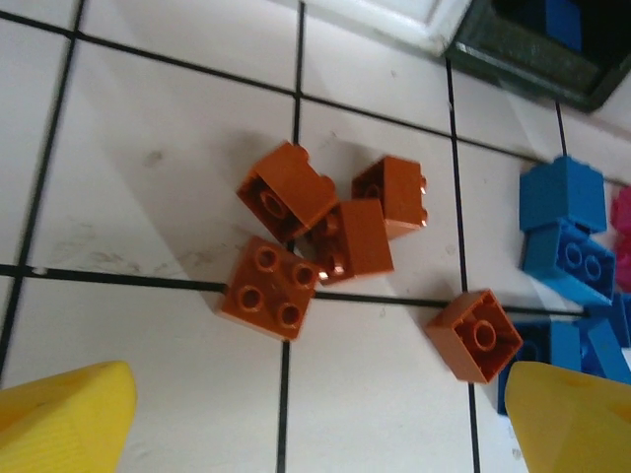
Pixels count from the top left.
A gripper closing on the orange-brown lego near (474, 335) needs an opening of about 3.6 centimetres.
In the real scene, the orange-brown lego near (474, 335) and the blue lego near (559, 191) are separated by 10.4 centimetres, point to point.
Depth-wise, of the orange-brown lego near (474, 335) and the blue lego near (559, 191), the nearer is the orange-brown lego.
